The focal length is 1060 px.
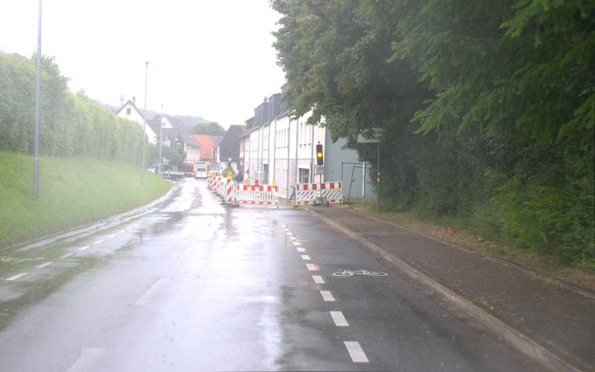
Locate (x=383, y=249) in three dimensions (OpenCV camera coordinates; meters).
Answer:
(1.65, 1.25, 20.00)

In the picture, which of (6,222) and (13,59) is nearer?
(6,222)

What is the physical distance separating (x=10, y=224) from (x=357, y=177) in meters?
36.6

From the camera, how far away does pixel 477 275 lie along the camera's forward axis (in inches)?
576

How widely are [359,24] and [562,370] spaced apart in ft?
48.8

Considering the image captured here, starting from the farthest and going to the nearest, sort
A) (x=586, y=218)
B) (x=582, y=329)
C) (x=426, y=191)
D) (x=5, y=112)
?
(x=5, y=112)
(x=426, y=191)
(x=586, y=218)
(x=582, y=329)

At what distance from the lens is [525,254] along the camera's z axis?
17.4 metres

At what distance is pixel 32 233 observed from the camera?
22156 mm

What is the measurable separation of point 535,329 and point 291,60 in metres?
30.0

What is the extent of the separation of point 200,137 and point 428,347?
40.6 m

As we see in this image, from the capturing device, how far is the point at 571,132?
1476cm

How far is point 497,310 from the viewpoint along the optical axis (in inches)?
433

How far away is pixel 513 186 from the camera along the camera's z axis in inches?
817

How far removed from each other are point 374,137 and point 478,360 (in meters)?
27.7

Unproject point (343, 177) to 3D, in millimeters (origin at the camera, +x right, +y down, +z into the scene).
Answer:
(2579, -258, 56572)

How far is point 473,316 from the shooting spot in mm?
11207

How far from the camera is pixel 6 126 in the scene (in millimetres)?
37366

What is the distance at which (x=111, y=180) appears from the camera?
48250 millimetres

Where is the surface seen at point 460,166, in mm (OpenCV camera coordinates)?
(4138, -391, 26732)

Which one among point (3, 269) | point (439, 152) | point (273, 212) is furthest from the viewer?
point (273, 212)

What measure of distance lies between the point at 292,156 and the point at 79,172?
36.8 m

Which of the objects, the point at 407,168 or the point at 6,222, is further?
the point at 407,168

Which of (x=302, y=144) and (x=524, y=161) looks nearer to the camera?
(x=524, y=161)
